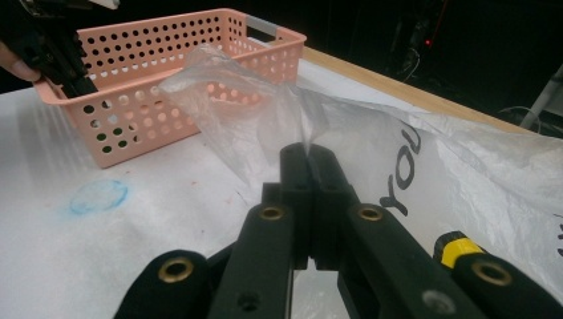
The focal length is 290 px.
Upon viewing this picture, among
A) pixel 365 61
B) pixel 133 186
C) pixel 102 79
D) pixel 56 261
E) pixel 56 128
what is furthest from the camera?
pixel 365 61

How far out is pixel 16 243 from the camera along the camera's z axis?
8.90 inches

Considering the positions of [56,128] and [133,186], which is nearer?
[133,186]

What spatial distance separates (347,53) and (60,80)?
135.1 cm

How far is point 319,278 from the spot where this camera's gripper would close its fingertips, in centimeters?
12.1

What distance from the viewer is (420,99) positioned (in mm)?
442

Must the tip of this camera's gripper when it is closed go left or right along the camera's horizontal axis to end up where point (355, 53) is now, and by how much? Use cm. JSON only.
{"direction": "right", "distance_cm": 35.9}

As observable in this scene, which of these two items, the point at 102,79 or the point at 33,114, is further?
the point at 102,79

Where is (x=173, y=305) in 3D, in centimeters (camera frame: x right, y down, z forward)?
(-1.9, 2.6, 5.0)

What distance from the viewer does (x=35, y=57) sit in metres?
0.244

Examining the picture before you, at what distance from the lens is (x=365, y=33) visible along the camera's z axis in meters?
1.398

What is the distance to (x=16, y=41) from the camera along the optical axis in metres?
0.232

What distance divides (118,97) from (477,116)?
463mm

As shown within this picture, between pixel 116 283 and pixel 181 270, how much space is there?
18.3 cm

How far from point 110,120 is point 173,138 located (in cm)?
6.7

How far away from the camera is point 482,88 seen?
149.5 cm

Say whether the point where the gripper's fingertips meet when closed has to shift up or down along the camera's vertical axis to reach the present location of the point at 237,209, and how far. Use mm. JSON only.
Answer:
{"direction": "down", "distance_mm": 38}

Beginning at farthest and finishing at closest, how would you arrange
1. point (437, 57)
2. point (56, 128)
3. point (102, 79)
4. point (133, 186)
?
point (437, 57) > point (102, 79) > point (56, 128) > point (133, 186)

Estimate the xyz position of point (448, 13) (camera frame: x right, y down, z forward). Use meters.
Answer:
(0.932, -0.810, 1.597)

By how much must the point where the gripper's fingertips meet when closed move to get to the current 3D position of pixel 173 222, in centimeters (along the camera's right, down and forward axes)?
(-10.0, 4.7, 13.1)

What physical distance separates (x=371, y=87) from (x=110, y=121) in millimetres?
372

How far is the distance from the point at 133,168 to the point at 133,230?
0.083 m

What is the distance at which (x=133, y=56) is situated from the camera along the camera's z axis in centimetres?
43.9

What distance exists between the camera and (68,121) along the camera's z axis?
35.8cm

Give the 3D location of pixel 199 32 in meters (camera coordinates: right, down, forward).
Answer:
(-0.137, -0.214, 0.487)

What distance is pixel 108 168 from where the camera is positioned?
29.6cm

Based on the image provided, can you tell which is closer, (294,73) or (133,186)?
(133,186)
